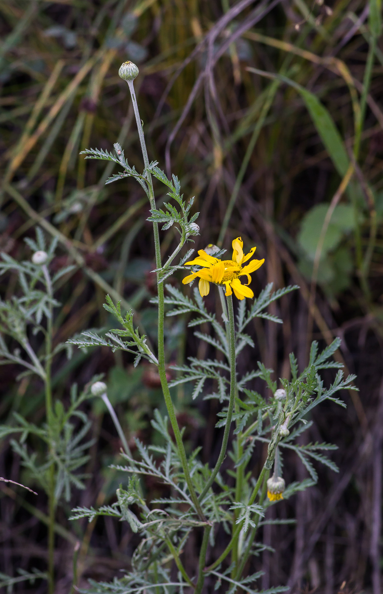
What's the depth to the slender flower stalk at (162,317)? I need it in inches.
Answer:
That's 11 in.
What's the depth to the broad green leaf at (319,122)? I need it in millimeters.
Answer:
486 mm.
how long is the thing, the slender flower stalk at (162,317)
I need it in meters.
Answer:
Probably 0.16 m.
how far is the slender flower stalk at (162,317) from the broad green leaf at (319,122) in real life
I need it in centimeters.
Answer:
Estimated: 25 cm.
